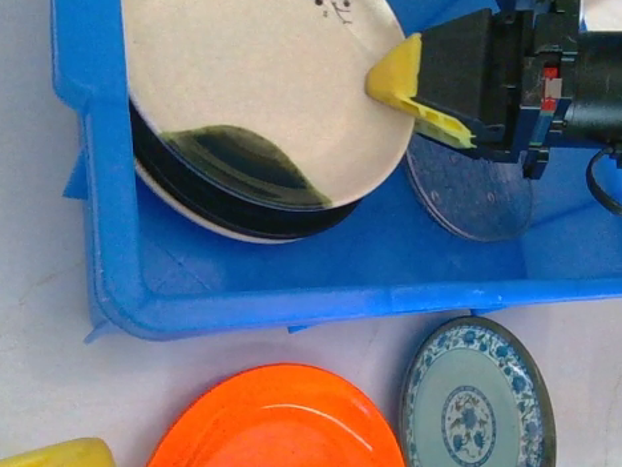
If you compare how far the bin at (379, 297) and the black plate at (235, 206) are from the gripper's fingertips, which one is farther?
black plate
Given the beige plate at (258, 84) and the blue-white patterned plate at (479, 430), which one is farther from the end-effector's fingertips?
blue-white patterned plate
